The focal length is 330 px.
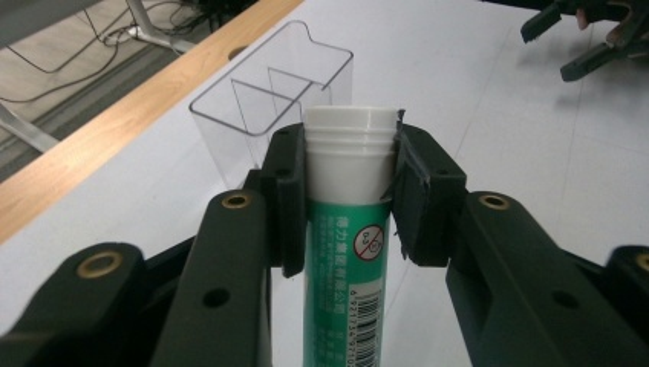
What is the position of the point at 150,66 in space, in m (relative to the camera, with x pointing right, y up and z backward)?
(-0.824, 0.558, -1.575)

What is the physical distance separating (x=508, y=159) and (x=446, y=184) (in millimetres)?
262

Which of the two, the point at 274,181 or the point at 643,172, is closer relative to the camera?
the point at 274,181

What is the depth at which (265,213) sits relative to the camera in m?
0.076

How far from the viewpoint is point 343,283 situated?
0.335 feet

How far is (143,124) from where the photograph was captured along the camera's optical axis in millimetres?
389

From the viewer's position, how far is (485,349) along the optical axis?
0.065 m

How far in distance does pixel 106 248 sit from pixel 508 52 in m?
0.475

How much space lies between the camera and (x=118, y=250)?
6.5cm

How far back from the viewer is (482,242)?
68 mm

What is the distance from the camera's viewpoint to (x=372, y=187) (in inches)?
3.94

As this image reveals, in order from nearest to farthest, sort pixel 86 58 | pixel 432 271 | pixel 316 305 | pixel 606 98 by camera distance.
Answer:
pixel 316 305
pixel 432 271
pixel 606 98
pixel 86 58

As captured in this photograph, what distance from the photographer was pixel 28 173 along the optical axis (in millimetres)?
348

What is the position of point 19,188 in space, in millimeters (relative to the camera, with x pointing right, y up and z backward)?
(-309, -6, -335)

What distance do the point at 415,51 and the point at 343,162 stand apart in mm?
376

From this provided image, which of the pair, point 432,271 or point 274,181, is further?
point 432,271

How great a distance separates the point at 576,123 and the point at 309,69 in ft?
0.885

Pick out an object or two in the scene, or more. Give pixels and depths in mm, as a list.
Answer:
- green-and-white tube (348, 253): 101 mm
